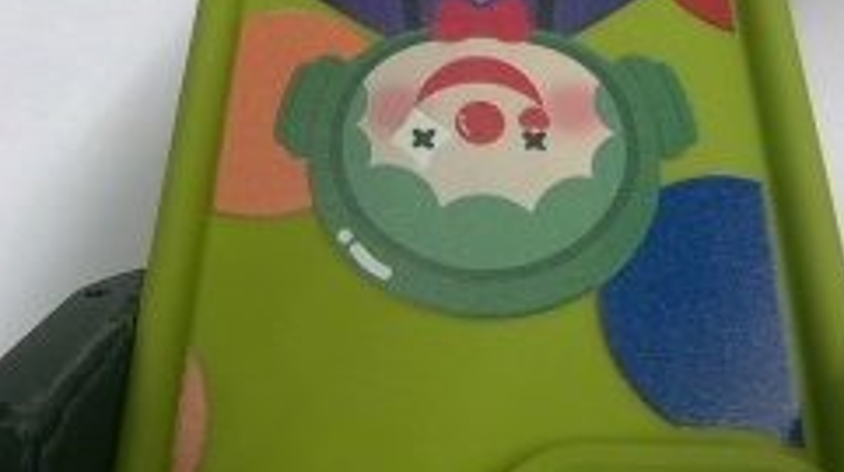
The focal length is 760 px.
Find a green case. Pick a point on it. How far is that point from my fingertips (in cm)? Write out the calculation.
Where the fingertips would meet: at (464, 312), depth ≈ 11.4 cm
Green case: at (499, 463), depth ≈ 6.9 cm
Ahead = object depth − fingertip depth = 6.9 − 11.4 = -4.5 cm
Right of the fingertips ≈ 0.0 cm
Down from the fingertips ≈ 1.1 cm
Total distance = √(ahead² + right² + down²) = √((-4.5)² + 0.0² + 1.1²) = 4.6 cm
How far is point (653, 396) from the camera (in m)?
0.07
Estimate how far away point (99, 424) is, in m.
0.07
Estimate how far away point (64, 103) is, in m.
0.19
